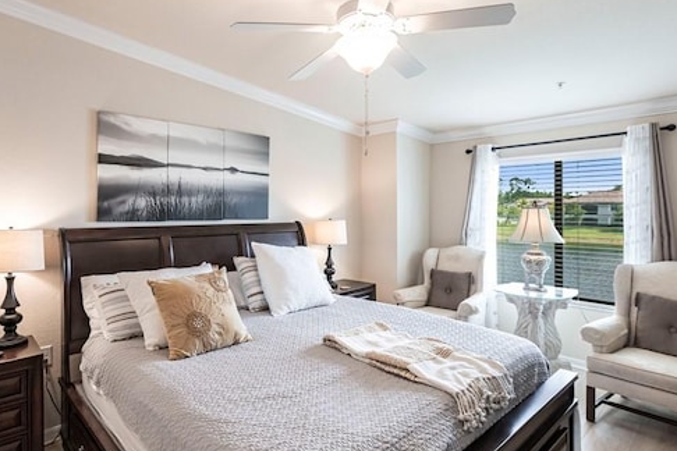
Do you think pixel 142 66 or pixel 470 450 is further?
pixel 142 66

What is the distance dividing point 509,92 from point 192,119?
269cm

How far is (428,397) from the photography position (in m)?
1.55

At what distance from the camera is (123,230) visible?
2.51 m

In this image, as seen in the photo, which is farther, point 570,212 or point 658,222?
point 570,212

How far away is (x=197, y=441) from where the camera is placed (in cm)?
123

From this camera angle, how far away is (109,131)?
2486 mm

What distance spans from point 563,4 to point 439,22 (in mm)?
898

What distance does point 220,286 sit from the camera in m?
2.16

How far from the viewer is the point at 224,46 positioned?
2.61 metres

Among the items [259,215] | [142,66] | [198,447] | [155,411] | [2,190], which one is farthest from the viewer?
[259,215]

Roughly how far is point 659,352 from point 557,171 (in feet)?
6.41

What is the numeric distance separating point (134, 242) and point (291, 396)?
167cm

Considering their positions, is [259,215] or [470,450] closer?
[470,450]

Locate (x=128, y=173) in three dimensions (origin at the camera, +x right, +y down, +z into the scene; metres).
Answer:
(-1.45, -0.36, 2.61)

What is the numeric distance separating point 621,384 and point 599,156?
7.33 feet

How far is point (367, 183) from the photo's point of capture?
4751 millimetres

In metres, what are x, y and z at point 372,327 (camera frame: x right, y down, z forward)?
(0.18, 0.57, 2.29)

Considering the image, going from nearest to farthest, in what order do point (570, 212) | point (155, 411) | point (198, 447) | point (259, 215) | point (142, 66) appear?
point (198, 447) → point (155, 411) → point (142, 66) → point (259, 215) → point (570, 212)

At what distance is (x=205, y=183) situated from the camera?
10.0ft

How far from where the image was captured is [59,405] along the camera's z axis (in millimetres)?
2337

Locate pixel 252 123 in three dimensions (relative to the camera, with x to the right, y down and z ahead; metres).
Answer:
(-0.77, -0.91, 3.44)

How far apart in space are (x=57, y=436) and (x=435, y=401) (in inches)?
90.9
